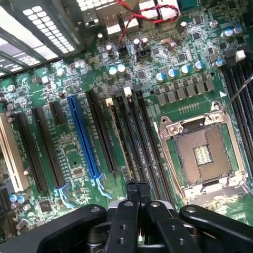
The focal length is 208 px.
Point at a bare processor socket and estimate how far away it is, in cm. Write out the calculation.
Pixel: (204, 153)
Endpoints: (192, 118), (214, 196)
Apparent span = sqrt((214 - 192)**2 + (196 - 118)**2) = 81 px
Physical span ~ 8.5 cm
Distance = focal length * physical span / apparent span = 208 * 8.5 / 81 = 21.8 cm
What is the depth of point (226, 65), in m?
0.204
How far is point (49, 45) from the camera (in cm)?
18.5
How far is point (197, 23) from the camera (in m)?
0.216
